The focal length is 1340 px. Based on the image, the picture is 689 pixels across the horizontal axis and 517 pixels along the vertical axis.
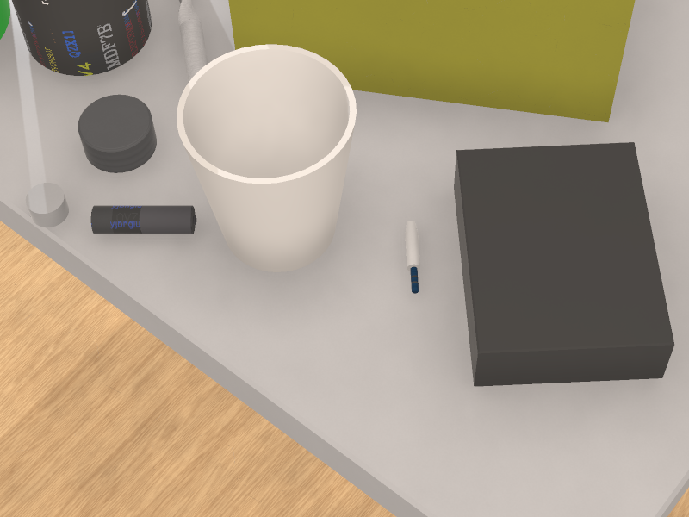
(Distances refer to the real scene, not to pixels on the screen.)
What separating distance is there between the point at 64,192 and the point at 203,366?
12.0 centimetres

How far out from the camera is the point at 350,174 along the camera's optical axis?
688mm

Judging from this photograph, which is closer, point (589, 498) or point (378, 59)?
point (589, 498)

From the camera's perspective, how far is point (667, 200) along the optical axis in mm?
674

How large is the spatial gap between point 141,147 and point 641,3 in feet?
0.95

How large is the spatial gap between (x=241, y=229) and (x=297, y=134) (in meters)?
0.06

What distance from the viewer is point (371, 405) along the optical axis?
24.20 inches

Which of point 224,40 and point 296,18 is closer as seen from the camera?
point 296,18

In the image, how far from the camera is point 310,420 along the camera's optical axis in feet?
2.01

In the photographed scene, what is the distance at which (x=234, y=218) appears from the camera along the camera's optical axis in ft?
2.01

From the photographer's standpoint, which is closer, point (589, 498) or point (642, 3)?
point (589, 498)

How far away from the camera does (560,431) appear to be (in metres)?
0.60

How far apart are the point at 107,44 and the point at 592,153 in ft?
0.85

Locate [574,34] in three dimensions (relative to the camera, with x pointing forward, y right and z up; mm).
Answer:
(654, 112, 109)

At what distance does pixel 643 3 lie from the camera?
2.459 ft

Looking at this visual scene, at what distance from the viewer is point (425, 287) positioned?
649 mm

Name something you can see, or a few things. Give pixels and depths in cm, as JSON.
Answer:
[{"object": "battery", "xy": [143, 220], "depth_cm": 66.0}, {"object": "box", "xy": [559, 265], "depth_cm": 61.5}]

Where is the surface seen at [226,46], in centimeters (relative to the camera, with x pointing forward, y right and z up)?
(73.9, -6.5, 11.7)
